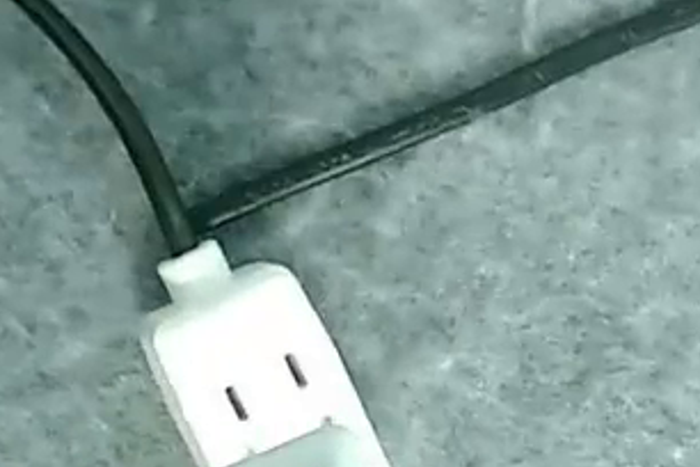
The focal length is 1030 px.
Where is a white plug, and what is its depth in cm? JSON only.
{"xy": [250, 374], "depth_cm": 17.5}
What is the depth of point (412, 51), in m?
0.186
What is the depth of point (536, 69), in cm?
18.6
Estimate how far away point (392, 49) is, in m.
0.185
